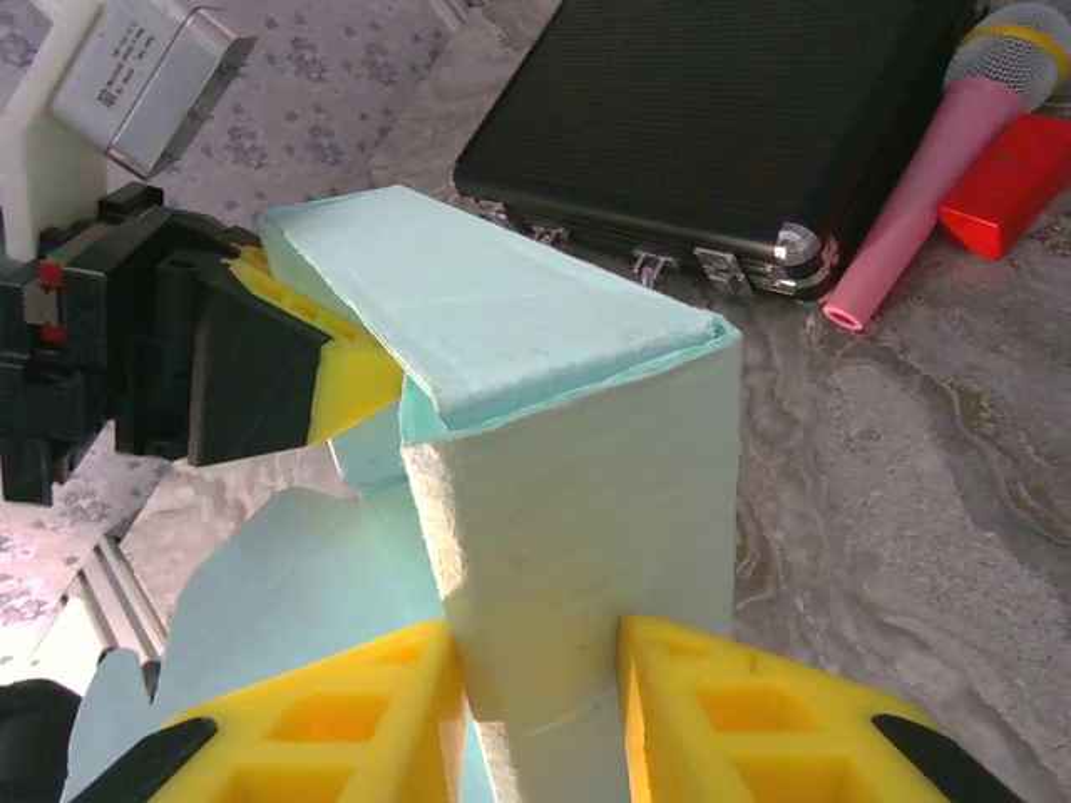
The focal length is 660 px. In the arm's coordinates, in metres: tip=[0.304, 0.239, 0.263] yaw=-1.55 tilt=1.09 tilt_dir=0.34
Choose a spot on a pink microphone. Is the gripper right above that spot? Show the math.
Pink microphone: at (1009, 62)
Where the gripper would land: (545, 649)
Offset right in the picture ≈ 0.155 m
Offset up in the picture ≈ 0.281 m
Picture right, in the arm's axes = (cos(yaw), sin(yaw)) = (cos(-1.55), sin(-1.55)) = (0.021, -1.000)
Picture up, in the arm's axes = (-sin(yaw), cos(yaw)) = (1.000, 0.021)
Move = offset right · picture right + offset up · picture up = 0.155 · (0.021, -1.000) + 0.281 · (1.000, 0.021) = (0.284, -0.149) m
New position = tip + move = (0.304, 0.239) + (0.284, -0.149) = (0.588, 0.090) m
Length of the move = √(0.284² + (-0.149)²) = 0.321 m
Lined up (within 0.02 m)? 0.321 ≥ 0.02, so no
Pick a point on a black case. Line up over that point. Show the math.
Black case: at (723, 138)
Where the gripper would land: (545, 649)
Offset right in the picture ≈ 0.023 m
Offset up in the picture ≈ 0.297 m
Picture right, in the arm's axes = (cos(yaw), sin(yaw)) = (cos(-1.55), sin(-1.55)) = (0.021, -1.000)
Picture up, in the arm's axes = (-sin(yaw), cos(yaw)) = (1.000, 0.021)
Move = offset right · picture right + offset up · picture up = 0.023 · (0.021, -1.000) + 0.297 · (1.000, 0.021) = (0.297, -0.017) m
New position = tip + move = (0.304, 0.239) + (0.297, -0.017) = (0.601, 0.222) m
Length of the move = √(0.297² + (-0.017)²) = 0.297 m
Lined up before the move (within 0.02 m)? 0.297 ≥ 0.02, so no
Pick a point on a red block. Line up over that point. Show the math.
Red block: at (1013, 183)
Where the gripper would land: (545, 649)
Offset right in the picture ≈ 0.137 m
Offset up in the picture ≈ 0.224 m
Picture right, in the arm's axes = (cos(yaw), sin(yaw)) = (cos(-1.55), sin(-1.55)) = (0.021, -1.000)
Picture up, in the arm's axes = (-sin(yaw), cos(yaw)) = (1.000, 0.021)
Move = offset right · picture right + offset up · picture up = 0.137 · (0.021, -1.000) + 0.224 · (1.000, 0.021) = (0.227, -0.132) m
New position = tip + move = (0.304, 0.239) + (0.227, -0.132) = (0.531, 0.107) m
Length of the move = √(0.227² + (-0.132)²) = 0.263 m
Lined up before the move (within 0.02 m)? 0.263 ≥ 0.02, so no
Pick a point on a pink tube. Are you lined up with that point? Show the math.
Pink tube: at (976, 109)
Where the gripper would land: (545, 649)
Offset right in the picture ≈ 0.137 m
Offset up in the picture ≈ 0.268 m
Picture right, in the arm's axes = (cos(yaw), sin(yaw)) = (cos(-1.55), sin(-1.55)) = (0.021, -1.000)
Picture up, in the arm's axes = (-sin(yaw), cos(yaw)) = (1.000, 0.021)
Move = offset right · picture right + offset up · picture up = 0.137 · (0.021, -1.000) + 0.268 · (1.000, 0.021) = (0.271, -0.131) m
New position = tip + move = (0.304, 0.239) + (0.271, -0.131) = (0.575, 0.108) m
Length of the move = √(0.271² + (-0.131)²) = 0.301 m
Lined up (within 0.02 m)? 0.301 ≥ 0.02, so no
